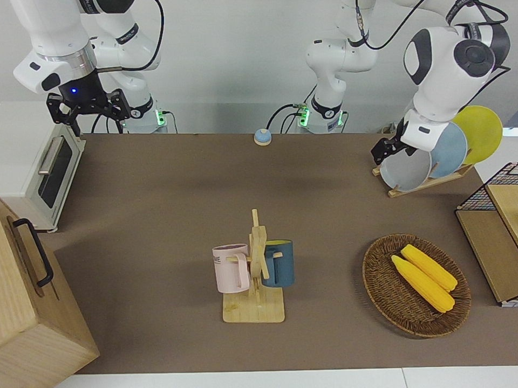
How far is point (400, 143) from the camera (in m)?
0.78
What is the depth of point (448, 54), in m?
0.58
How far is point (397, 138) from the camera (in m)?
0.78
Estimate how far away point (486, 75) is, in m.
0.56
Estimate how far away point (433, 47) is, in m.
0.62
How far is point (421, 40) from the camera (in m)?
0.64
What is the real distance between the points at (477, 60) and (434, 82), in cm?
6.9
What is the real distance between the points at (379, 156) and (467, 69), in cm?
27.9
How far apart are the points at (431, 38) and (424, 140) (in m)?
0.19
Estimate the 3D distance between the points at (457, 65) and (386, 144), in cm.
23.9
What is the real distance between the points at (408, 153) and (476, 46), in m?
0.35
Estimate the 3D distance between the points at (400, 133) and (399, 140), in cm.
2.0
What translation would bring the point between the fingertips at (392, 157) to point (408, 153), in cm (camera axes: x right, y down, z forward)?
4.4, -1.0, -0.2
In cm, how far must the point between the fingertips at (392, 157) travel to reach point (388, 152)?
7.6
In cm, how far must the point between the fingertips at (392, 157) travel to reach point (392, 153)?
7.7
